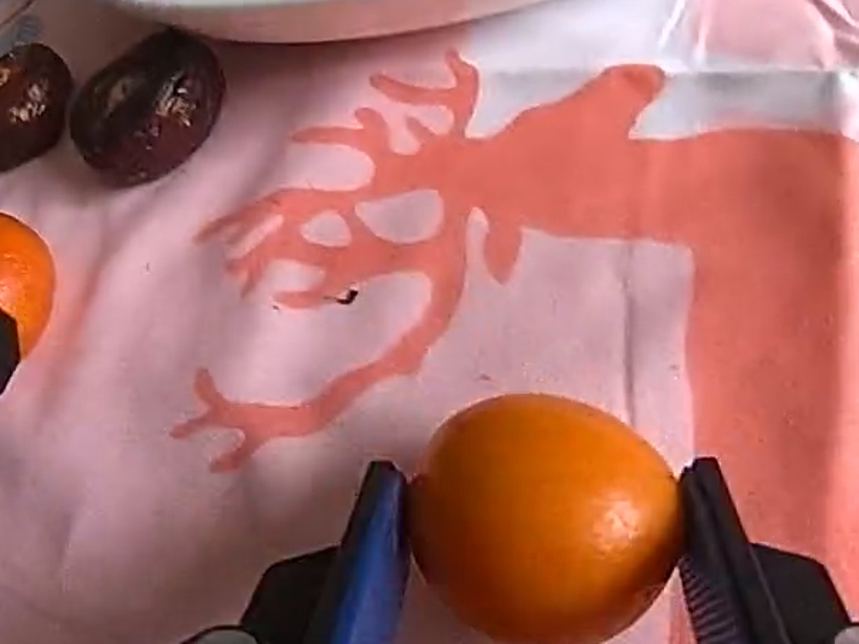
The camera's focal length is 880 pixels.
Operator: Knock the orange at (542, 513) into the dark brown round fruit at (12, 103): which way does the dark brown round fruit at (12, 103) go on camera, right or left?
Robot: Left
Operator: After a horizontal flip (left swapped with right), which half of the image would the dark brown round fruit at (12, 103) be in, left or right?
Robot: Right
Operator: If a grayscale depth render shows close things white and distant things black, which would be whiter, the dark brown round fruit at (12, 103) or the orange at (542, 513)?
Robot: The orange
